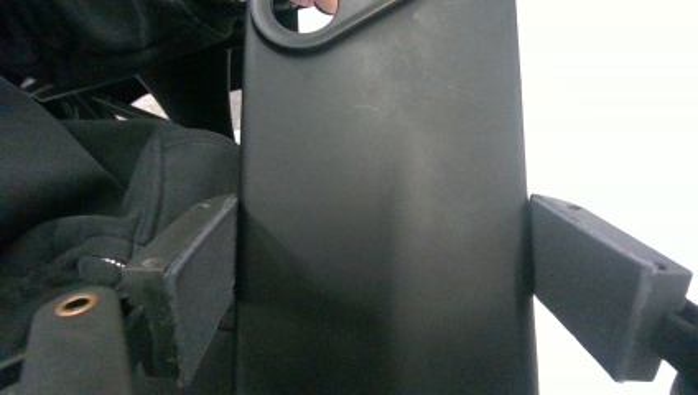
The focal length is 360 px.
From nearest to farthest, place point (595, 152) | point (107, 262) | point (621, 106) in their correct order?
point (107, 262) < point (595, 152) < point (621, 106)

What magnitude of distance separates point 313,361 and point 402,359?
0.77 inches

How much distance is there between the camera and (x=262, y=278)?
0.269 ft

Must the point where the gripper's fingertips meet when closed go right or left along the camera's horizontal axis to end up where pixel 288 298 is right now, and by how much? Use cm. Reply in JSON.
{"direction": "left", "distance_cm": 2.2}

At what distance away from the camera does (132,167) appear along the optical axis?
0.259 metres

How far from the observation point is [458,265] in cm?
8.0

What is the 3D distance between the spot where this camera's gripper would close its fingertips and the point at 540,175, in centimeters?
17.8

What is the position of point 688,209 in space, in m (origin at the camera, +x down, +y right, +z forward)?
(0.008, 0.199, 0.208)

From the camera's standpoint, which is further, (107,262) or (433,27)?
(107,262)

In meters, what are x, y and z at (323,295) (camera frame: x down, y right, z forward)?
(0.022, -0.006, 0.080)

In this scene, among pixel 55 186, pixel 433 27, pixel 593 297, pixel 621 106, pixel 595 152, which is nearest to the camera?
pixel 593 297

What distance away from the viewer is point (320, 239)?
0.081 metres

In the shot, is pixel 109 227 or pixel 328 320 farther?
pixel 109 227

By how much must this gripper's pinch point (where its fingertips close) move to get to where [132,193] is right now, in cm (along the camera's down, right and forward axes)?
(-0.9, -14.2, 10.7)

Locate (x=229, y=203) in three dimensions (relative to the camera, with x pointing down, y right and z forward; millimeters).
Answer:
(1, -27, 82)

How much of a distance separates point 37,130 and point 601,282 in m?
0.282

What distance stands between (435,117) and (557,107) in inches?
9.69

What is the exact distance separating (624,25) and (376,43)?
14.39 inches

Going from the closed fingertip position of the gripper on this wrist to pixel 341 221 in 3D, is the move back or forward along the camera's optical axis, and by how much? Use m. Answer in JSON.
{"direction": "back", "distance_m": 0.031}

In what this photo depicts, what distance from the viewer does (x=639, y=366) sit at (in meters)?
0.062

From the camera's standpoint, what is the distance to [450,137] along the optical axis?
83 mm

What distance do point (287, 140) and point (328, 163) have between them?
0.039 ft

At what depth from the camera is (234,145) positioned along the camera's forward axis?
30.6 centimetres

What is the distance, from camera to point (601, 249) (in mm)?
66

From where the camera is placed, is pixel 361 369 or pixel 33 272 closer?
pixel 361 369

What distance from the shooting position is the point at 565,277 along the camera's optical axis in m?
0.076
